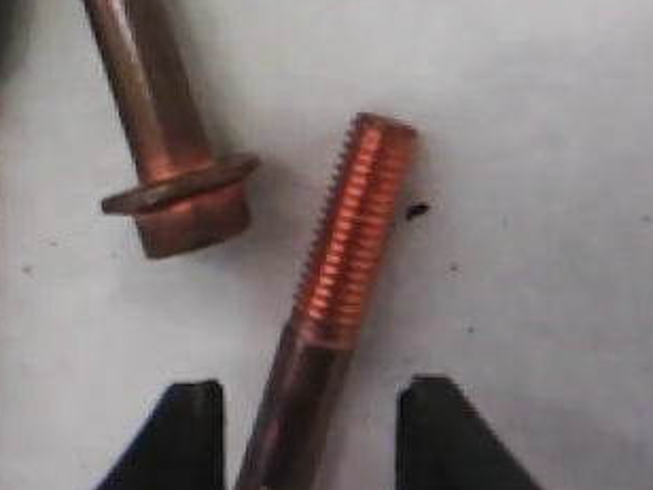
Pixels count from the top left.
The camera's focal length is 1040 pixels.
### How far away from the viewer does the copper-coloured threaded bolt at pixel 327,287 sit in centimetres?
13.2 centimetres

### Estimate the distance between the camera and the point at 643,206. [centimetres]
13.4 centimetres

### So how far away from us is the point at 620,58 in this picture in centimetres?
13.0 centimetres

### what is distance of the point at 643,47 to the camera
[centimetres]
12.9 centimetres

